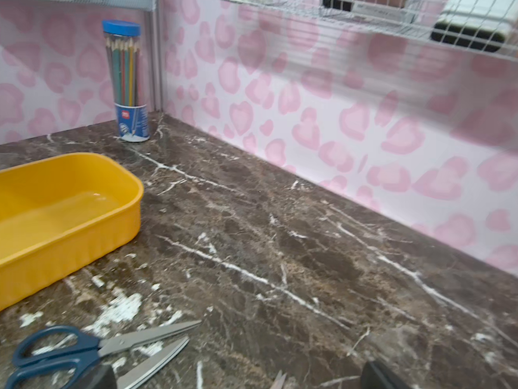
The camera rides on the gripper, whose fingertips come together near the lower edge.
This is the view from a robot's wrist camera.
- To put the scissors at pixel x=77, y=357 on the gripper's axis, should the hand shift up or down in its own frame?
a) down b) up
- a)
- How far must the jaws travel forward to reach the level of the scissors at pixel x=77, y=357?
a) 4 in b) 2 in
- a)
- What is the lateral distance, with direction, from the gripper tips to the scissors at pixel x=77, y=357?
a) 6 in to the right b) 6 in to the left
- b)
